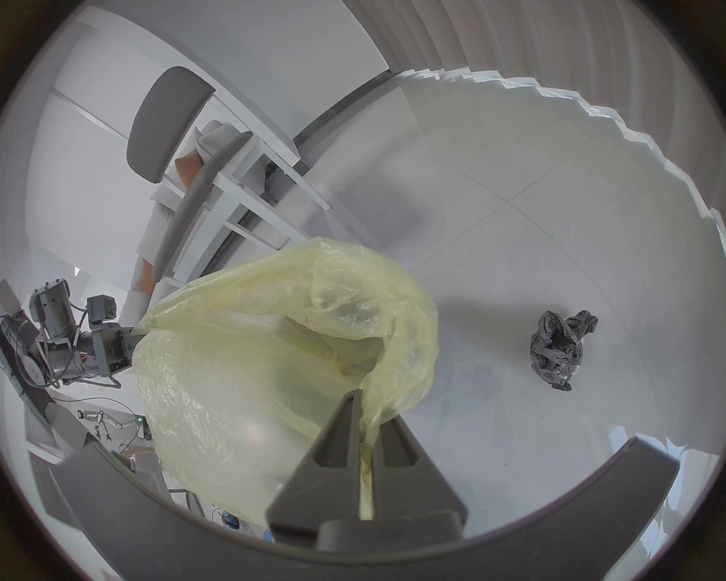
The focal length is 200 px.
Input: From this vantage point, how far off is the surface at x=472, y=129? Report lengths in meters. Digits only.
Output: 0.538
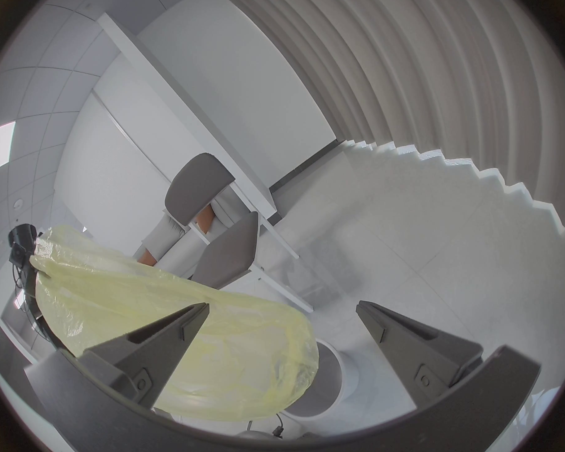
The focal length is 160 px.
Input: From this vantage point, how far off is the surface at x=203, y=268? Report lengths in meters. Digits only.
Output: 0.635
